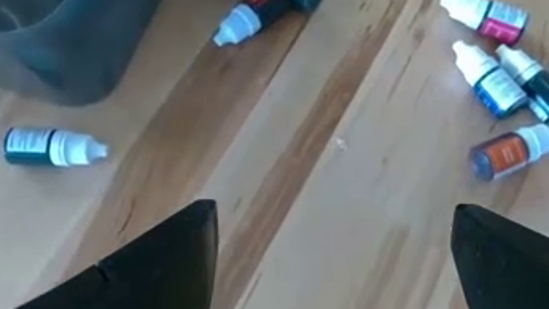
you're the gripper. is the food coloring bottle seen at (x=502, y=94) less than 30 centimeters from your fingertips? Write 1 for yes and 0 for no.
1
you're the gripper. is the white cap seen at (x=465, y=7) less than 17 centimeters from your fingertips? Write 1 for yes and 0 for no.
0
